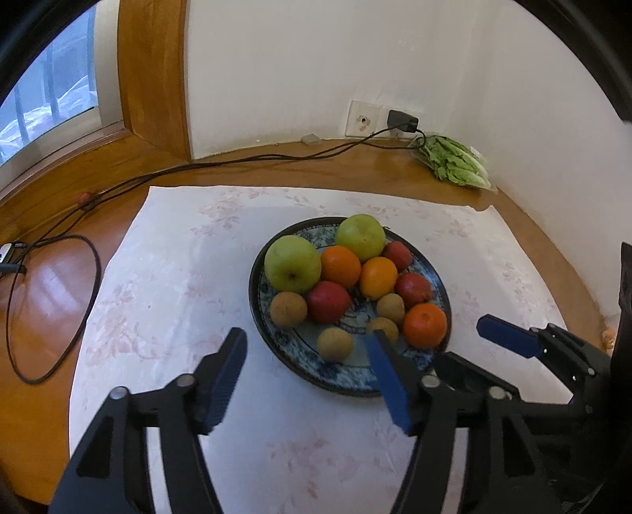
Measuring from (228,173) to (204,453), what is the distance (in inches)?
13.63

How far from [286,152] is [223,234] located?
244 mm

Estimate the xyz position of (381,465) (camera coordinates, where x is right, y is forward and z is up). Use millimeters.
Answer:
(50, 120, -131)

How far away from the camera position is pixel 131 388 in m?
0.13

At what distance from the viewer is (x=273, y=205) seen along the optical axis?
28.3 centimetres

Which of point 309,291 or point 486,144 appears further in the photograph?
point 486,144

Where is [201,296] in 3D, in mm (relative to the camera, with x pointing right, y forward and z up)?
(-88, 187, -21)

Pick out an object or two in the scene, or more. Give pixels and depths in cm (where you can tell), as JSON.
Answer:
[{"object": "white floral tablecloth", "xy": [166, 276], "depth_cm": 19.4}, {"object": "wall socket", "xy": [365, 118], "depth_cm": 46.3}, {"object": "wooden desk", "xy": [51, 276]}, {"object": "plate", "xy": [276, 348], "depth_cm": 15.1}]

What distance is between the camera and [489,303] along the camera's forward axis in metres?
0.23

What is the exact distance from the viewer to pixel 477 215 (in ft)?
1.14

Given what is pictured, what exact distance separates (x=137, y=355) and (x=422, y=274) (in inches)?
10.26

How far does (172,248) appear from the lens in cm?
21.6

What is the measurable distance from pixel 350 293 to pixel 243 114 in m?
0.35

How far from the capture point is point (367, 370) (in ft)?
0.53

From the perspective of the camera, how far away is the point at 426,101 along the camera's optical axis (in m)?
0.50

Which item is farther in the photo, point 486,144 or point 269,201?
point 486,144

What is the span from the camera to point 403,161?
453 millimetres
